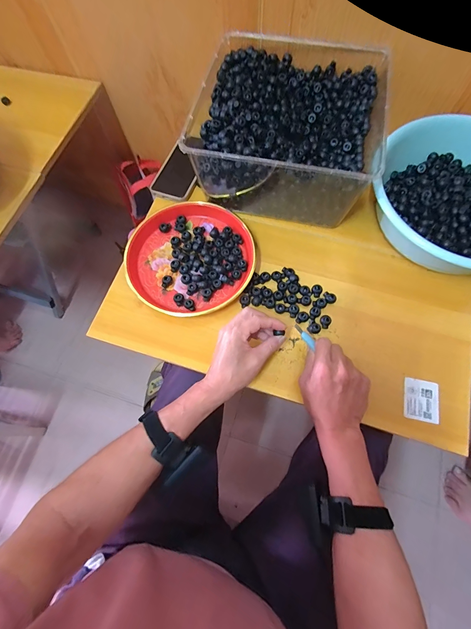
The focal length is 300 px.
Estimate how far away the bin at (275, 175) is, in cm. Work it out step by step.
Endpoints: (178, 139), (385, 139)
Physical span ≈ 37.4 cm
Span in the image = 385 - 178 = 207 px
Depth = focal length · physical span / span in the image = 300 · 37.4 / 207 = 54.2 cm
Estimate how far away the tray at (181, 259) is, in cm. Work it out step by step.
Endpoints: (123, 261), (255, 261)
Physical span ≈ 23.4 cm
Span in the image = 255 - 123 = 132 px
Depth = focal length · physical span / span in the image = 300 · 23.4 / 132 = 53.2 cm
